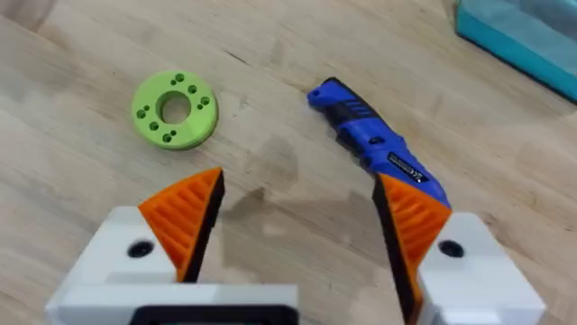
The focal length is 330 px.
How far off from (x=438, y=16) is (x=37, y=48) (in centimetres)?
50.1

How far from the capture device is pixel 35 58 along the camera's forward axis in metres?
0.383

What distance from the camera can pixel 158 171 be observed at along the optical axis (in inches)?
14.89

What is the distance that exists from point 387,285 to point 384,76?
0.839 ft

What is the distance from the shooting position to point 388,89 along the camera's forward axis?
41.9cm

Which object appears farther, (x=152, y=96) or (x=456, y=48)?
(x=456, y=48)

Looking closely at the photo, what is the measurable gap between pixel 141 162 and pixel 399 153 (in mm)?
292

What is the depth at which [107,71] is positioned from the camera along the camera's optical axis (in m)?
0.390

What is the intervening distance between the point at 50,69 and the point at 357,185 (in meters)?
0.385

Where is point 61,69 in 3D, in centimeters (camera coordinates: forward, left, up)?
(38.5, 27.0, 10.4)

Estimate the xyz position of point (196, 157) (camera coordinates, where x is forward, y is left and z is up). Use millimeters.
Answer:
(384, 112, 0)

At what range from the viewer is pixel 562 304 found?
39.9 cm

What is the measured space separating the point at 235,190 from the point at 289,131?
0.314 feet

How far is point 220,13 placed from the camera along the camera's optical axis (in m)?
0.413

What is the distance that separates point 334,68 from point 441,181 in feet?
0.633

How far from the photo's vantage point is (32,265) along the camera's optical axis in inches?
13.86

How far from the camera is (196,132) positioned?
37.0 cm

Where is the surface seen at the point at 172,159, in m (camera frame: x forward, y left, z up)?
(0.381, 0.138, -0.002)

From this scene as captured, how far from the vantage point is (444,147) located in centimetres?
41.4

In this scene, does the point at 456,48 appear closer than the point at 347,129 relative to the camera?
No
